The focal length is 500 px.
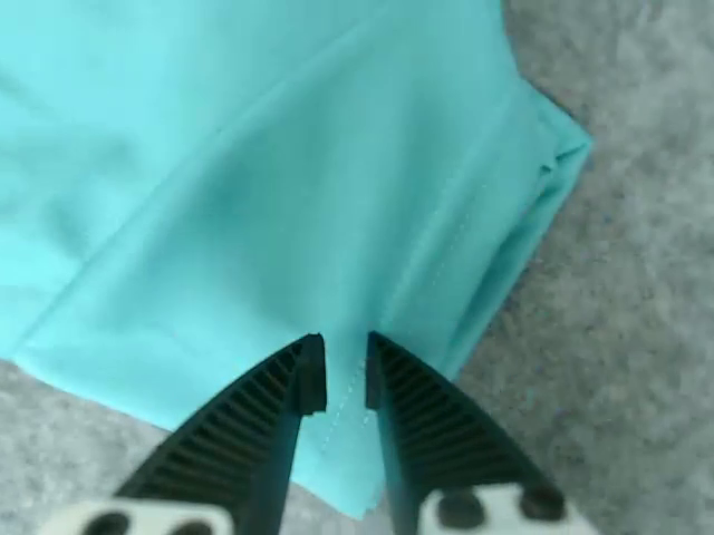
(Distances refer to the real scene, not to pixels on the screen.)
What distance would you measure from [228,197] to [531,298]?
8.2 centimetres

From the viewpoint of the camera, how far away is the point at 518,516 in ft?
0.238

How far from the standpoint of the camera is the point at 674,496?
143 millimetres

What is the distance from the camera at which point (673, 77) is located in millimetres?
116

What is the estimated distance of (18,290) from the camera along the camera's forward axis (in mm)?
137

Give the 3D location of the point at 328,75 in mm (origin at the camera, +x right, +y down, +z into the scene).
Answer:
(-6, -45, 117)

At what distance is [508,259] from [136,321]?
0.097 metres

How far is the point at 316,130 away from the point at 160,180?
1.63 inches

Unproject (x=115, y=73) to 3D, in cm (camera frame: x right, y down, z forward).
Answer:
(-5.8, -4.7, 12.1)

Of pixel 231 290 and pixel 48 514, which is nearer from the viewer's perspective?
pixel 231 290

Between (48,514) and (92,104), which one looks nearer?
(92,104)

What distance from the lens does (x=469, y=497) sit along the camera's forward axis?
76 mm

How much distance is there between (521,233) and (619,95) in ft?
0.126

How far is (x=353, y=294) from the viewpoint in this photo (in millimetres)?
129

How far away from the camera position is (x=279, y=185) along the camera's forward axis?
12.4 cm

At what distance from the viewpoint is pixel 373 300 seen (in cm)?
12.8

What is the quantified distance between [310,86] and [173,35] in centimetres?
3.4

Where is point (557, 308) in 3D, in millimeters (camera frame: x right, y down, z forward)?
(53, 10, 132)

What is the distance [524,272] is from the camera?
130 mm

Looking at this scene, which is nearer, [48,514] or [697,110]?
[697,110]

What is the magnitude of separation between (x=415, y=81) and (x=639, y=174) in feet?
0.192
